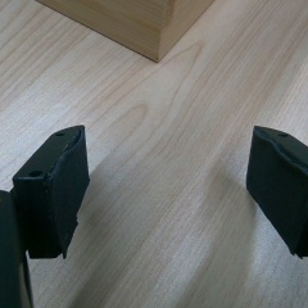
Comparing how far pixel (280, 184) and pixel (79, 99) are from the camera, the nearer is pixel (280, 184).
From where the picture was taken, pixel (296, 90) is about 0.132 m away.
Pixel (27, 94) has a depth from the camera of 0.120 m.
